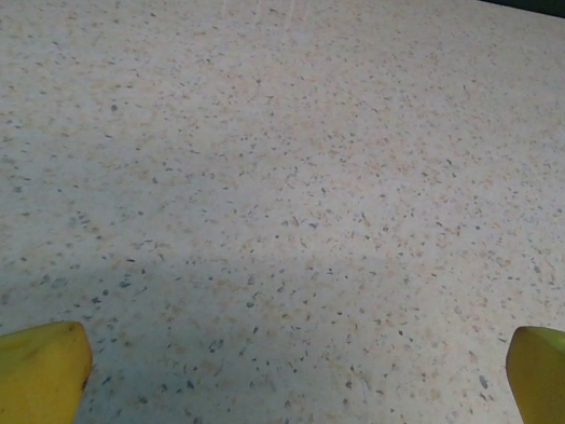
Can you tell how far the spot at (557, 251) is from the camera? Say it as you would aloud. two hundred forty-eight millimetres
closer to camera: the spot at (545, 107) or the spot at (50, 130)? the spot at (50, 130)
Check: the spot at (247, 299) nearer than 100 millimetres to camera? Yes or no? no
